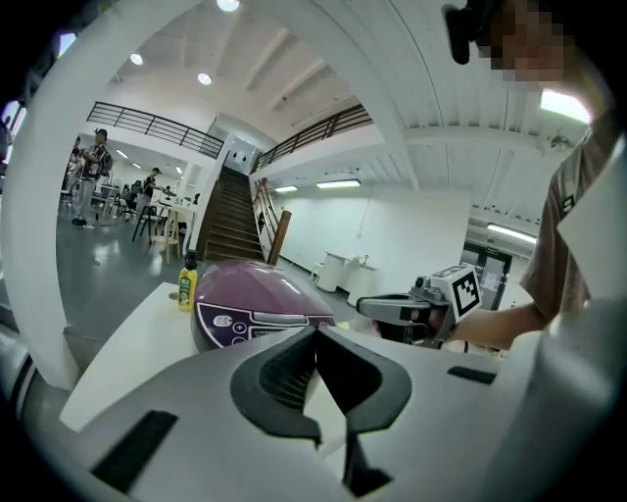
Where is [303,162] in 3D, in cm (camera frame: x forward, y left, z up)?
(282.2, 20.1, 193.0)

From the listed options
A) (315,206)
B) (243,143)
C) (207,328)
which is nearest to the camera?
(207,328)

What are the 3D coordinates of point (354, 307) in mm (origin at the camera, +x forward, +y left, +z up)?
(2433, -718, -934)

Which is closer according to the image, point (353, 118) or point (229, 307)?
point (229, 307)

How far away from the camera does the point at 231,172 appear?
4.833 meters

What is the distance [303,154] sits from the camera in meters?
2.860

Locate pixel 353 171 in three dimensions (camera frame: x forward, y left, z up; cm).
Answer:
(288.7, -87.1, 178.4)

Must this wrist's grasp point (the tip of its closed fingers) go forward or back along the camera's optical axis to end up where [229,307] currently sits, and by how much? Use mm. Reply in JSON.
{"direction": "forward", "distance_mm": 70}

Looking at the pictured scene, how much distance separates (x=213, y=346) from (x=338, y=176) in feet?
12.745

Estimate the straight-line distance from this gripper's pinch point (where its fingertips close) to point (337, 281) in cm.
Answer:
292.5

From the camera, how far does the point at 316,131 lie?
10.207 ft

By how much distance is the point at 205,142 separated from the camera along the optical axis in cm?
437.4

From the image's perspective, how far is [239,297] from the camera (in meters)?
0.203

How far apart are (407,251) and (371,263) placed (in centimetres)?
70.3

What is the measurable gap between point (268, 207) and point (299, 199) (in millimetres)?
1339

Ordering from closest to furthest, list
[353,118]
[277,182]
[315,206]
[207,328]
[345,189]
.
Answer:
[207,328]
[353,118]
[345,189]
[315,206]
[277,182]

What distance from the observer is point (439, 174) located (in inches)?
72.71

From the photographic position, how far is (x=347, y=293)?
3116 millimetres

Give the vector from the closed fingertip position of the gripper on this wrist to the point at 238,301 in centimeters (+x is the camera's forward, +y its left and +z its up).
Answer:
(8.5, 11.5, -1.6)

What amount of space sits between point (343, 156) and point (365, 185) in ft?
3.670

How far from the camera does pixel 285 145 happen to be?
3.935 meters

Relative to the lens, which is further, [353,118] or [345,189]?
[345,189]

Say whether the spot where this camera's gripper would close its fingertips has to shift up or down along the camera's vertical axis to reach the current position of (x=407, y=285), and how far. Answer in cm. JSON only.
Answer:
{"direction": "down", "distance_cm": 50.0}

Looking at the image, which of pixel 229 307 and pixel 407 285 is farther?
pixel 407 285

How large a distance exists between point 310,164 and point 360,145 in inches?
48.68

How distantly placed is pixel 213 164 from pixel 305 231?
4405mm

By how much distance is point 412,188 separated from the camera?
2381 mm
